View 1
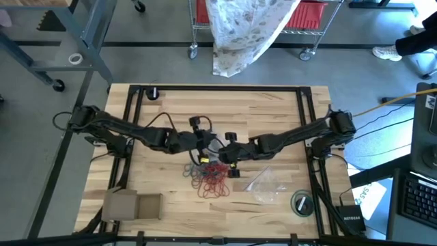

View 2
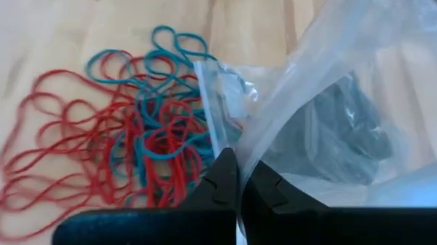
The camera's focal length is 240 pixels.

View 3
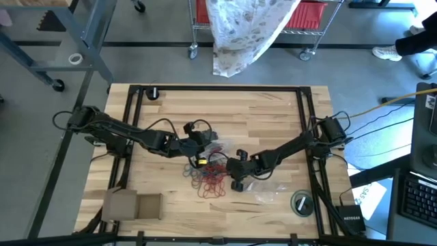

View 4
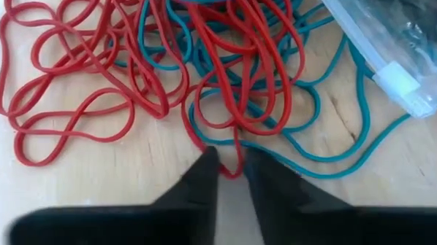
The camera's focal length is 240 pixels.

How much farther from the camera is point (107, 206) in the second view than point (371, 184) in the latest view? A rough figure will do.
8 cm

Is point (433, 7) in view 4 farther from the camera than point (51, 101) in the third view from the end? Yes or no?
no

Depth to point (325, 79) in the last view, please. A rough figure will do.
11 cm

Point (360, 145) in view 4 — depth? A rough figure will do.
11 cm

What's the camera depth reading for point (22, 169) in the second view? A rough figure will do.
18 cm

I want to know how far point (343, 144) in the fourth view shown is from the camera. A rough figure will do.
11 cm

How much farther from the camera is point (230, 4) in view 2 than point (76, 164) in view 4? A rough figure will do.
17 cm

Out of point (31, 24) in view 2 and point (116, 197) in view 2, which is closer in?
point (116, 197) in view 2

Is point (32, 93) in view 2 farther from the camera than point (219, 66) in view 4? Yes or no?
yes

